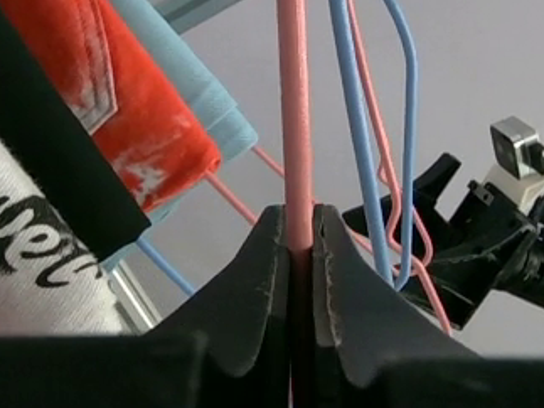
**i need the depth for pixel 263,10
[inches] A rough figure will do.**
32in, roughly.

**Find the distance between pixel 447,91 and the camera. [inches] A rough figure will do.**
32in or so.

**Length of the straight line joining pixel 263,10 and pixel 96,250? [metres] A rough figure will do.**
I'd say 0.62m.

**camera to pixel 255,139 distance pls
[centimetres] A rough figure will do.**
44cm.

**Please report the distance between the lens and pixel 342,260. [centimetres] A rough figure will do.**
The depth is 11cm.

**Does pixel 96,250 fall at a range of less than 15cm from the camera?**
No.

